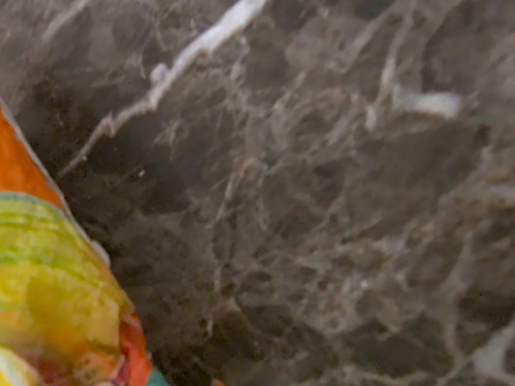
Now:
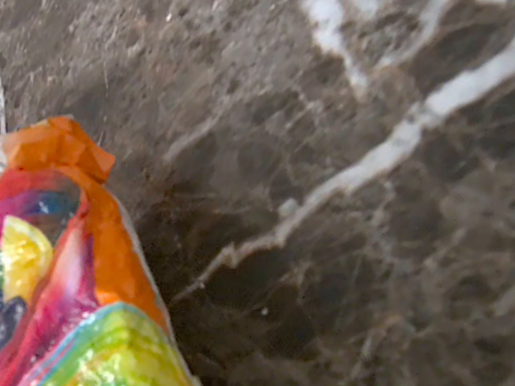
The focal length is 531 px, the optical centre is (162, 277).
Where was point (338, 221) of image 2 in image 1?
[202, 79]
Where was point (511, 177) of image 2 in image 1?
[340, 21]
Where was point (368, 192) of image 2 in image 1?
[227, 49]
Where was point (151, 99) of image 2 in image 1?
out of view
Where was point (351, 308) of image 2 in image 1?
[215, 156]
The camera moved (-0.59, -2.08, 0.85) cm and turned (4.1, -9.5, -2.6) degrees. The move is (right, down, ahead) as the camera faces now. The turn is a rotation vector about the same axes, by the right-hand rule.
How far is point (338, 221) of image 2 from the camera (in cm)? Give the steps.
In image 1: (202, 79)
Lens distortion: small, but non-square pixels can throw off triangulation
Depth by eye ≈ 10.8 cm
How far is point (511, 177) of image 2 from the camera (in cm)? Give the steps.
In image 1: (340, 21)
Lens distortion: small, but non-square pixels can throw off triangulation
Depth by eye ≈ 8.8 cm
